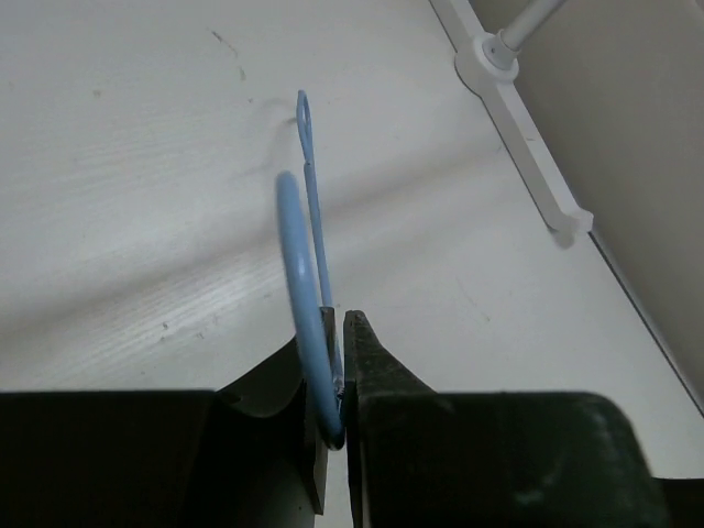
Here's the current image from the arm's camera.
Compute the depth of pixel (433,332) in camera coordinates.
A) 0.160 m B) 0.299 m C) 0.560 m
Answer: B) 0.299 m
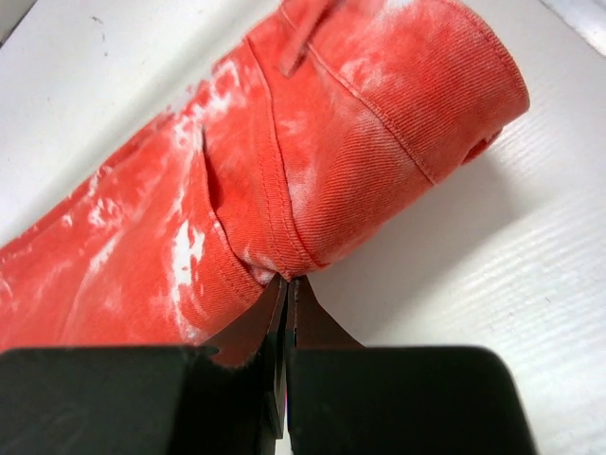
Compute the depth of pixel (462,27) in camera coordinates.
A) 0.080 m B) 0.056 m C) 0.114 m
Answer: C) 0.114 m
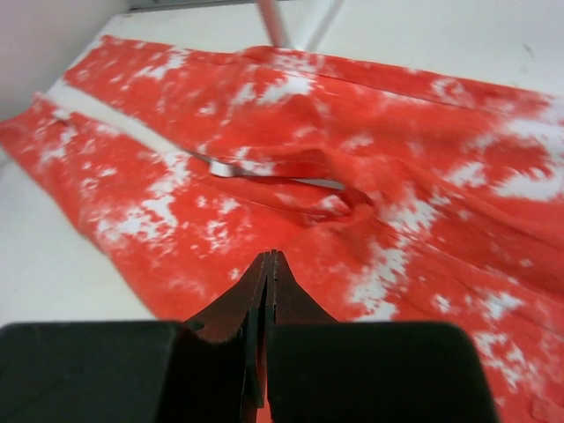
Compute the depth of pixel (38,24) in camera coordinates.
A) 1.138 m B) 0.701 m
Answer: B) 0.701 m
